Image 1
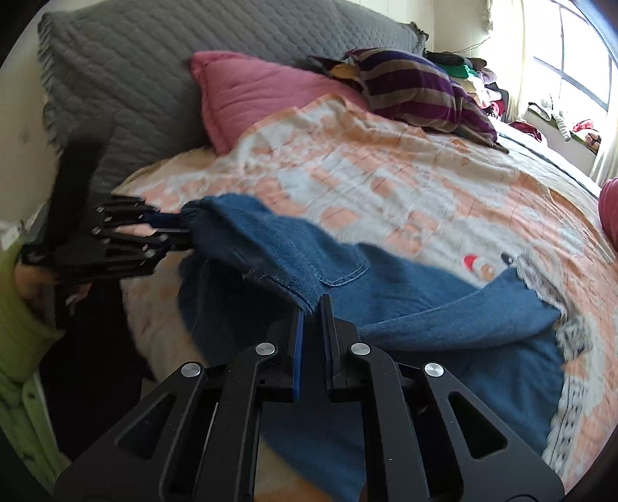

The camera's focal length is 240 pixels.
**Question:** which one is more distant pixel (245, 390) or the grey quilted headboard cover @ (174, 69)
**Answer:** The grey quilted headboard cover @ (174, 69).

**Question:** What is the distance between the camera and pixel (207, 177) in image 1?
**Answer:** 39.5 centimeters.

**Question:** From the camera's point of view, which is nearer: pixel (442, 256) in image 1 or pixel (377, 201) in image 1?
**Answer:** Pixel (442, 256) in image 1.

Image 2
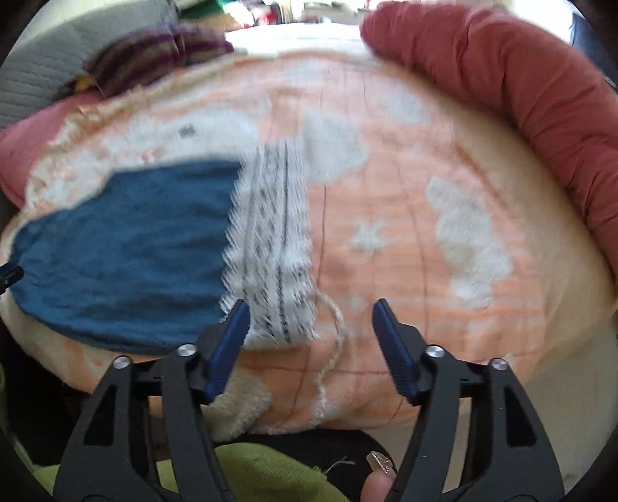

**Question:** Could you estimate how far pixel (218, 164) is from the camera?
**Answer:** 24.5 centimeters.

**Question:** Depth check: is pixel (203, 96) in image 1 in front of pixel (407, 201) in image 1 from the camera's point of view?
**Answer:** No.

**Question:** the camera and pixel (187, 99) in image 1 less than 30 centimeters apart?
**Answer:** No.

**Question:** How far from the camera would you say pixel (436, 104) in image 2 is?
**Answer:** 37.7 centimeters.

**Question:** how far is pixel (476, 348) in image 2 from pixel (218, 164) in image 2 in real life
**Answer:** 30.7 centimeters.

